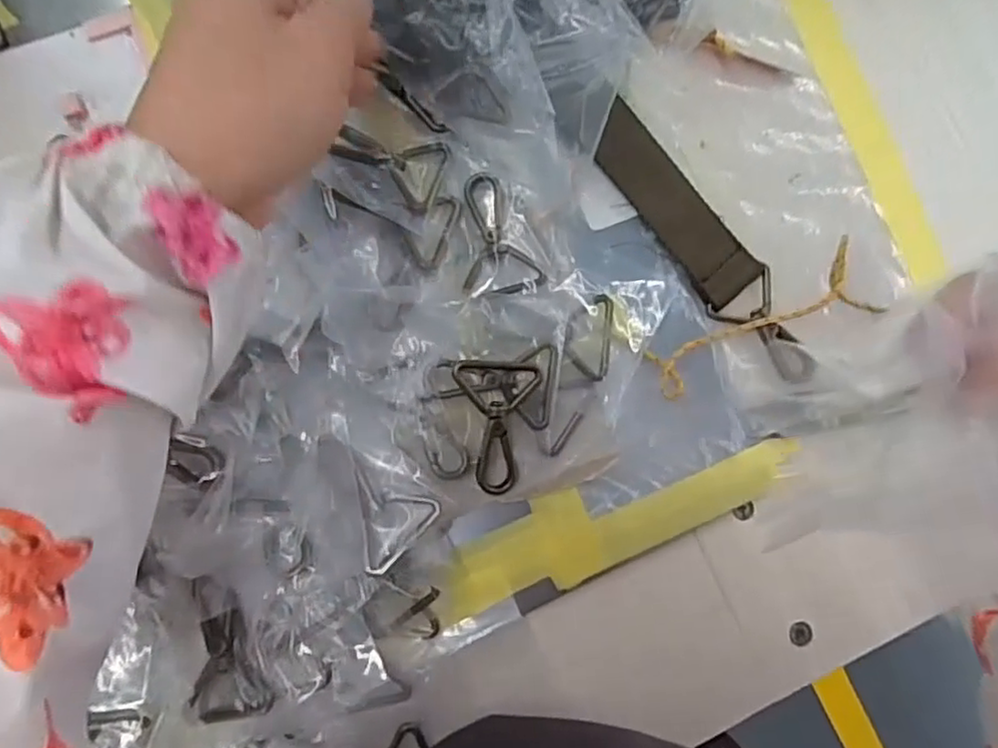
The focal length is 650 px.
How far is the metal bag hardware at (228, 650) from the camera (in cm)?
27.6
